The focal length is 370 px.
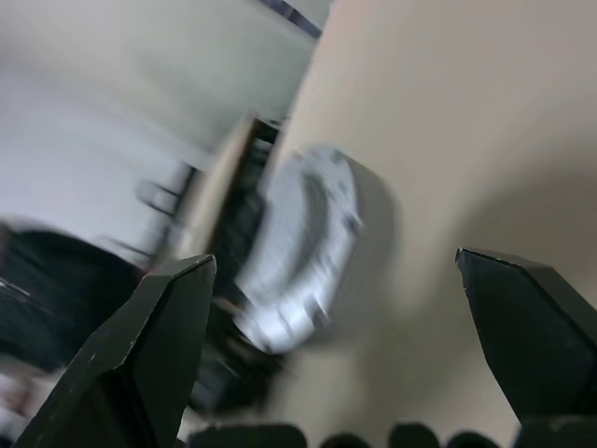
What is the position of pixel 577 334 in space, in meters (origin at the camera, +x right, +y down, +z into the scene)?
(0.048, 0.019, 0.061)

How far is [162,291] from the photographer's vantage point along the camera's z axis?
72 millimetres

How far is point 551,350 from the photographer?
66mm

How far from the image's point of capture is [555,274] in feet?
0.246

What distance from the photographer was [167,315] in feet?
0.227

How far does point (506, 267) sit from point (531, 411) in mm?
29

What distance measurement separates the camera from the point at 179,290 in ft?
0.248

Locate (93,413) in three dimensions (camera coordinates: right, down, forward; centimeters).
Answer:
(-2.9, 2.8, 5.4)

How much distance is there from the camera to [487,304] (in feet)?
0.289

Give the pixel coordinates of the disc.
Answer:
(303, 246)

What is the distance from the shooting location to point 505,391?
0.264ft

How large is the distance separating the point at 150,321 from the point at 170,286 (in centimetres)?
1.0

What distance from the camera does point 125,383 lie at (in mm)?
57

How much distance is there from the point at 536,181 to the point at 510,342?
13.7 centimetres
